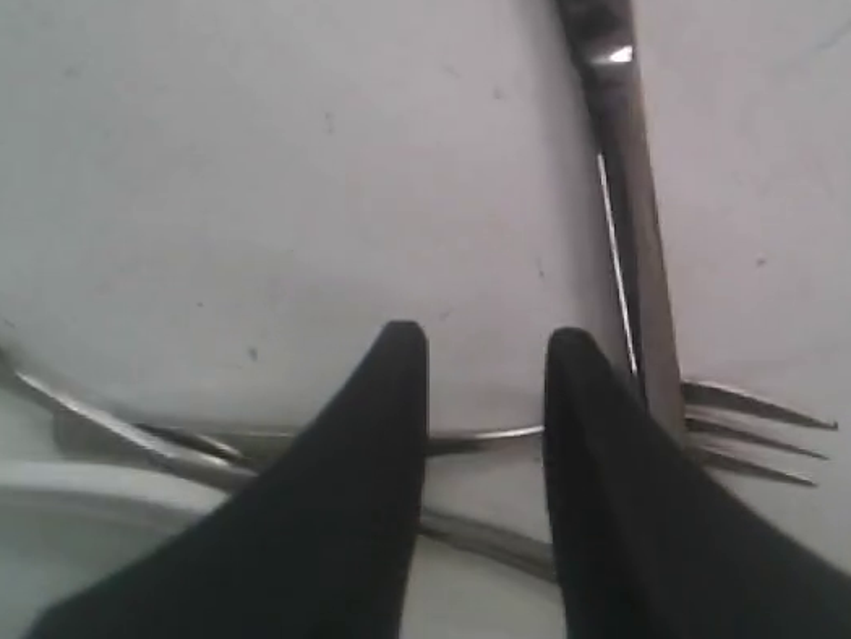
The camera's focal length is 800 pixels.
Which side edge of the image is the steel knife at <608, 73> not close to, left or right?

Left.

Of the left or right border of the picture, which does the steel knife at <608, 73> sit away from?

Left.

